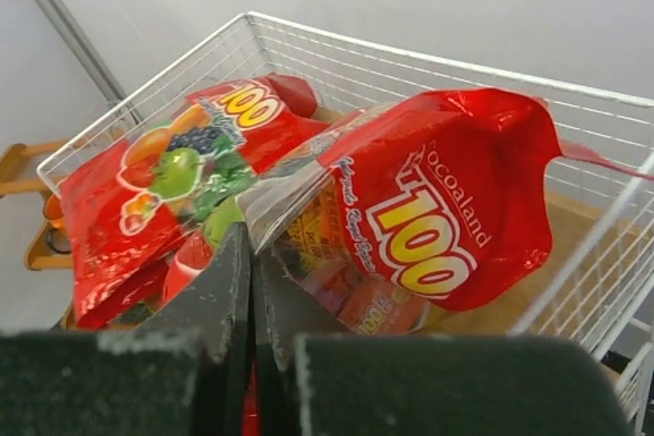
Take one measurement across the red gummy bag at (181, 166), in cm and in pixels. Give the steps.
Physical span ≈ 17.9 cm
Endpoints: (74, 261), (284, 76)
Span in the image = √((284 − 74)² + (261 − 76)²) = 280 px
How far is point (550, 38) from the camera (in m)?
0.352
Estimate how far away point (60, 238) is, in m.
0.774
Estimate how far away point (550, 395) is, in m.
0.031
